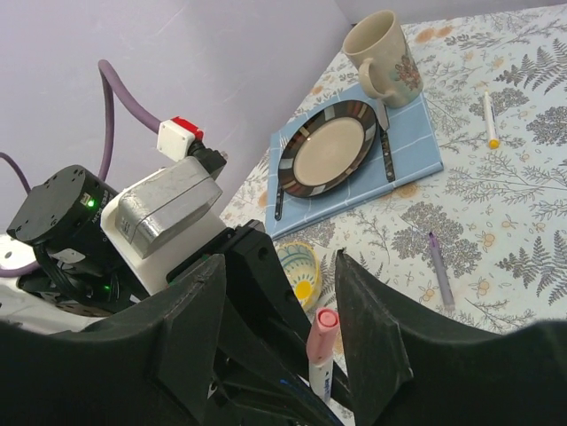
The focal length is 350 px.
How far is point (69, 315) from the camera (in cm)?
28.7
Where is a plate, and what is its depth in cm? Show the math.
Location: (331, 144)
Edge pixels: (285, 191), (371, 105)
Apparent size = √((371 − 285)² + (191 − 105)²) = 122 px
True size ≈ 22.1 cm
Depth = focal length × true size / apparent size = 350 × 22.1 / 122 = 63.4 cm
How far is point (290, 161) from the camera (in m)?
0.722
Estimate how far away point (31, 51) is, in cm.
58.5
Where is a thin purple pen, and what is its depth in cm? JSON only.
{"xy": [434, 244], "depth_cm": 44.7}
